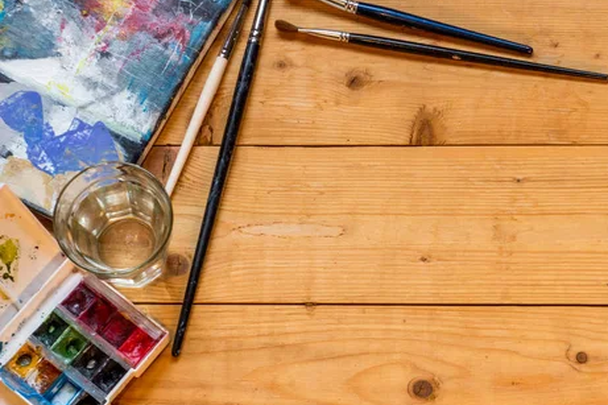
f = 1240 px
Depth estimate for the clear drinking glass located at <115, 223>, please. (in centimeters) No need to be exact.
73 cm.
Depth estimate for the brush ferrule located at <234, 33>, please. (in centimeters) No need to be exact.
75 cm.
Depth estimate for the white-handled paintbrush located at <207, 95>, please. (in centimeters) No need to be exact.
74 cm.
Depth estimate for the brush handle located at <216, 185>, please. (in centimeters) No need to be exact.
73 cm.
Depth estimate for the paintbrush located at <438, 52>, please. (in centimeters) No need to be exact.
75 cm.
